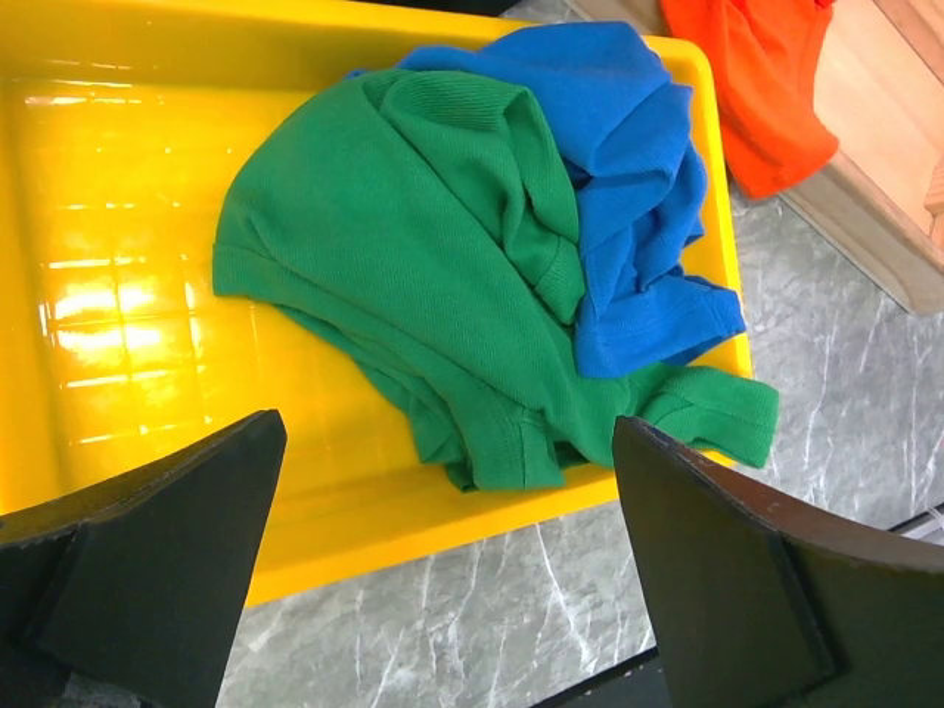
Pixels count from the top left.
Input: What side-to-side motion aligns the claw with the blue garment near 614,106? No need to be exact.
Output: right: 0.07 meters
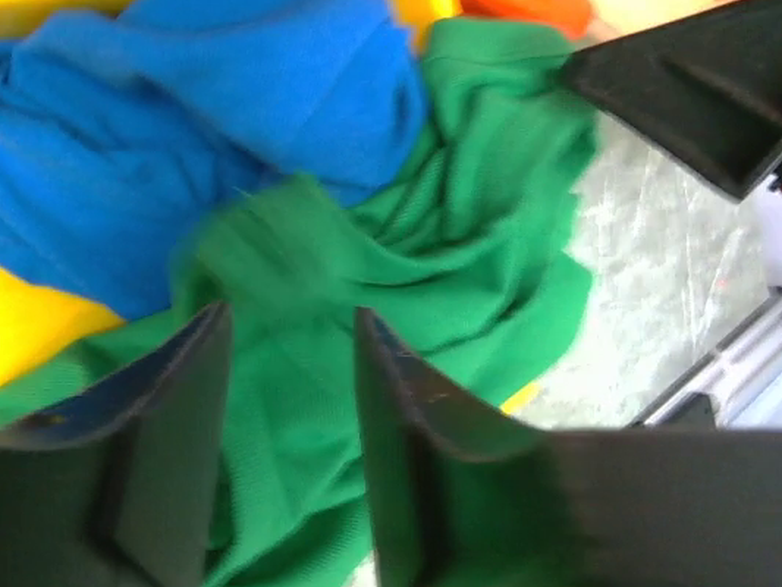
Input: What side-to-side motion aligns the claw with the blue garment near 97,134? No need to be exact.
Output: left: 0.08 meters
